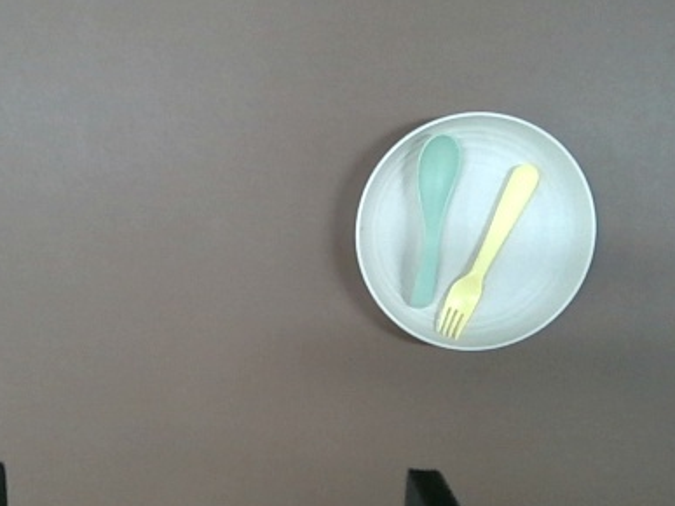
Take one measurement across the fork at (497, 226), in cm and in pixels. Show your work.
Physical span ≈ 16.0 cm
Edge pixels: (444, 333), (529, 165)
Span in the image = √((529 - 444)² + (333 - 165)²) = 188 px
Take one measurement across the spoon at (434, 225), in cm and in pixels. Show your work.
Physical span ≈ 14.3 cm
Edge pixels: (430, 301), (441, 134)
Span in the image = √((441 - 430)² + (301 - 134)²) = 167 px
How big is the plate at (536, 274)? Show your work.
Physical span ≈ 19.9 cm
Edge pixels: (356, 231), (595, 231)
Span in the image = 595 - 356 = 239 px
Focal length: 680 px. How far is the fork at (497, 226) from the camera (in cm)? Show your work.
Distance from the camera = focal length × physical span / span in the image = 680 × 16.0 / 188 = 57.9 cm
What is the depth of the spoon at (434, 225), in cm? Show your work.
Distance from the camera = focal length × physical span / span in the image = 680 × 14.3 / 167 = 58.2 cm
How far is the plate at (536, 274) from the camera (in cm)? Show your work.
Distance from the camera = focal length × physical span / span in the image = 680 × 19.9 / 239 = 56.6 cm
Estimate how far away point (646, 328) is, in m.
0.590
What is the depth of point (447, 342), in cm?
58.0
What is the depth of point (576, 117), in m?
0.573
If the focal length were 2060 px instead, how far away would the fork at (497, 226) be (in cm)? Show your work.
Distance from the camera = focal length × physical span / span in the image = 2060 × 16.0 / 188 = 175.3 cm
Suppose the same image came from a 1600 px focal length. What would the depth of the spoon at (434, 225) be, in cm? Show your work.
Distance from the camera = focal length × physical span / span in the image = 1600 × 14.3 / 167 = 137.0 cm
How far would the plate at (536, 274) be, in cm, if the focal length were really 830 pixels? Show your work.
Distance from the camera = focal length × physical span / span in the image = 830 × 19.9 / 239 = 69.1 cm
